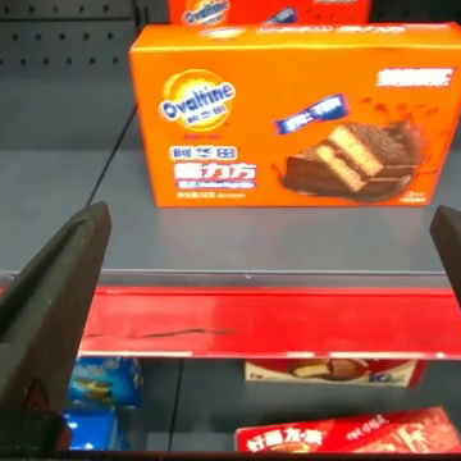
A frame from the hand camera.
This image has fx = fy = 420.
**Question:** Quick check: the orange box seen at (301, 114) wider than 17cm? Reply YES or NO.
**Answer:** NO

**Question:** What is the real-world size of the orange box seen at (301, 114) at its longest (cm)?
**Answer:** 18.6

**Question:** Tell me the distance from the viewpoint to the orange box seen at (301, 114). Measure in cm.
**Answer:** 24.2

